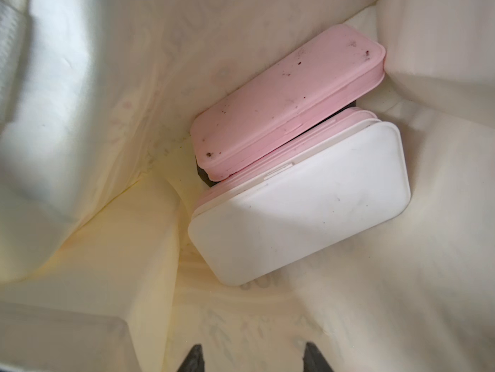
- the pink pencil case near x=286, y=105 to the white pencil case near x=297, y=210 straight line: 9.2 cm
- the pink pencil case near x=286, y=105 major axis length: 19.3 cm
